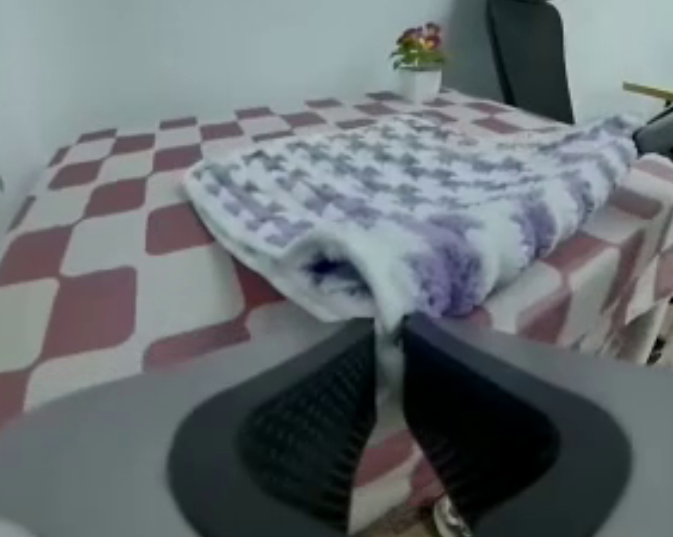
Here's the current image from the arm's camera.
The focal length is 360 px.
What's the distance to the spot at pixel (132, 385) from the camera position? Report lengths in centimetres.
approx. 8.2 centimetres
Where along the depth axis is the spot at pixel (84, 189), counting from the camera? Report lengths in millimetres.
approx. 376 millimetres
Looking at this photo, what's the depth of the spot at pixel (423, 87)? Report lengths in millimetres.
approx. 615 millimetres
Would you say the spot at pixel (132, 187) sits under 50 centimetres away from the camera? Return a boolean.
true
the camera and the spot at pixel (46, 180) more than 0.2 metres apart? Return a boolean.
true
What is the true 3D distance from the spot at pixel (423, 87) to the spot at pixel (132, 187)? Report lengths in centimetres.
approx. 53.4 centimetres
